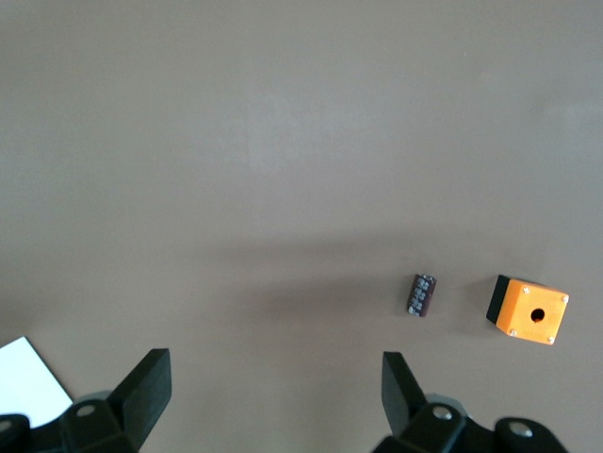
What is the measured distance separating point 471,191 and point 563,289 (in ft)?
0.737

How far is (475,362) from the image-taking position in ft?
1.968

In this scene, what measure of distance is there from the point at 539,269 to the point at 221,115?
1.812ft

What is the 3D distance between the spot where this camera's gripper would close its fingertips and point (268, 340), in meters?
0.448

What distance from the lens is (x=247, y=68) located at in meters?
0.534

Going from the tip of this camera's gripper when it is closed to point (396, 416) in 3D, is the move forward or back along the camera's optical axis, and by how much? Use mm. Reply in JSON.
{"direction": "back", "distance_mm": 39}

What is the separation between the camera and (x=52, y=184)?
557 millimetres

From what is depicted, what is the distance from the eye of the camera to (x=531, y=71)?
1.759 ft

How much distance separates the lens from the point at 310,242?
1.872ft

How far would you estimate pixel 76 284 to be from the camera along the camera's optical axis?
0.579 metres

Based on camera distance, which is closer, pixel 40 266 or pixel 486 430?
pixel 486 430

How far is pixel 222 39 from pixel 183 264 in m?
0.344

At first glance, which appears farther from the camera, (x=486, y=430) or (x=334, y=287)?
(x=334, y=287)

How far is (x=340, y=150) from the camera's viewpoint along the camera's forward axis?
21.71 inches

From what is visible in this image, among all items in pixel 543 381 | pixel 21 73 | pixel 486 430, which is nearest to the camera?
pixel 486 430

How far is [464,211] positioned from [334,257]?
214mm

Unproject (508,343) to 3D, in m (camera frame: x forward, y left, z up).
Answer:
(0.595, -0.337, -0.191)

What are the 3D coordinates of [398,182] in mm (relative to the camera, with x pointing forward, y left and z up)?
(558, -144, 69)

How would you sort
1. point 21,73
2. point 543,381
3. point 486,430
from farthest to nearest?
1. point 543,381
2. point 21,73
3. point 486,430

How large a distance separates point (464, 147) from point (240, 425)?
0.579m

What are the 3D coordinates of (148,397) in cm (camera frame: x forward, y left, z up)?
(12.8, 5.5, -6.0)

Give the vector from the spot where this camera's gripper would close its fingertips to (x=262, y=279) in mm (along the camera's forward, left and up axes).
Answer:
(415, 55, -22)

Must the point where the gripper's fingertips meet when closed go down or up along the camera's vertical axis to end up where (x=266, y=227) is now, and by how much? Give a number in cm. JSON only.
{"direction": "up", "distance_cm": 6.0}

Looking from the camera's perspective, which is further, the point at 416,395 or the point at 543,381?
the point at 543,381

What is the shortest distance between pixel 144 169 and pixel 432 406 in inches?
21.53

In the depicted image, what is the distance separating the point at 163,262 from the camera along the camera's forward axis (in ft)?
1.884

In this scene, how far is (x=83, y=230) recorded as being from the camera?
22.32 inches
